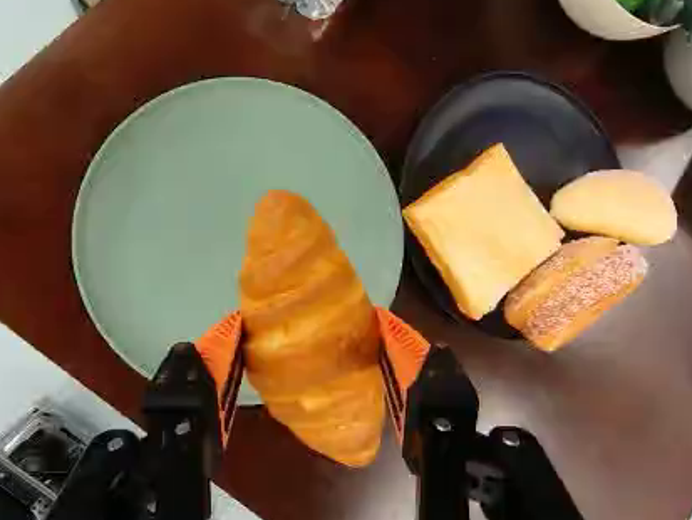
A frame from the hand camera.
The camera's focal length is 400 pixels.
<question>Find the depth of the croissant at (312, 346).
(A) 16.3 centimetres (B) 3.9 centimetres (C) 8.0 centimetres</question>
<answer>(A)</answer>
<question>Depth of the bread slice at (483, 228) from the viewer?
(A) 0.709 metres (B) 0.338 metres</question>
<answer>(B)</answer>
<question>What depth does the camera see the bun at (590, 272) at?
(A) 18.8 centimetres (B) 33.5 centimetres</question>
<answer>(B)</answer>
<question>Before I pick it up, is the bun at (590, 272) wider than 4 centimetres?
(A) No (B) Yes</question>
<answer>(B)</answer>
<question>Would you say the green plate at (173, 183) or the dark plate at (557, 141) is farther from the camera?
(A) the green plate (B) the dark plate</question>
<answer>(B)</answer>
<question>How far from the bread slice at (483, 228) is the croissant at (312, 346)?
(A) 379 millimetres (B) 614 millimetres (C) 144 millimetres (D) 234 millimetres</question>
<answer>(D)</answer>
